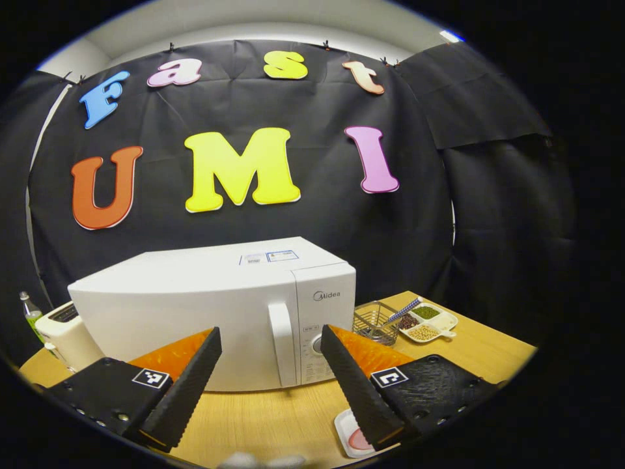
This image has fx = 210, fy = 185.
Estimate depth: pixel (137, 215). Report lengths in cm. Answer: 43.1 cm.
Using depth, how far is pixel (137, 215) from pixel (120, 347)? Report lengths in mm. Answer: 442 mm.
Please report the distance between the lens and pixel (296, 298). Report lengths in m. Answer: 0.214 m.
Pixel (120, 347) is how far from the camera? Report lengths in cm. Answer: 14.8 cm.
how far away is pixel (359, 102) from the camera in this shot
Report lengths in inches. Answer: 26.9 in.
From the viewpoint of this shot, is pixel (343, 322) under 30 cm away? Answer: Yes.
